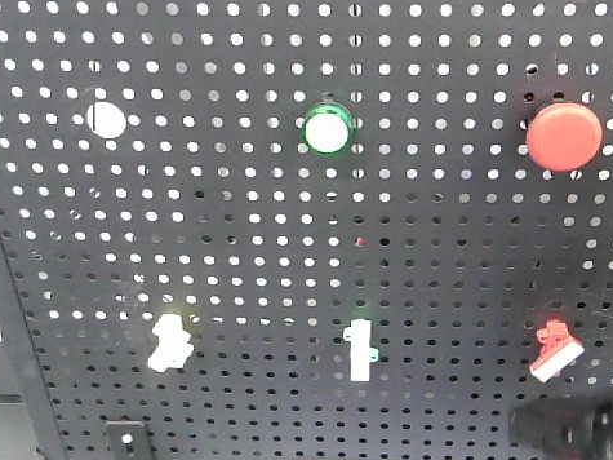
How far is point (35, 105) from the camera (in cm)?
36.1
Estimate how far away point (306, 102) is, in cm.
35.3
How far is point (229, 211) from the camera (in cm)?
38.4
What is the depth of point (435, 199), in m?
0.378
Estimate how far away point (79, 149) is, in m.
0.374
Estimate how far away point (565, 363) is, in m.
0.411
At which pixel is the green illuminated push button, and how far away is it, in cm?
(328, 128), 34.6 cm
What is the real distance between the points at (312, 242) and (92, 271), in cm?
14.9
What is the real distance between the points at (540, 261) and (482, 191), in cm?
6.3
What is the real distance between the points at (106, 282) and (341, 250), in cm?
15.9
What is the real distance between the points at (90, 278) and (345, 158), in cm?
19.1
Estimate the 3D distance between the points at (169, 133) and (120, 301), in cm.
13.5
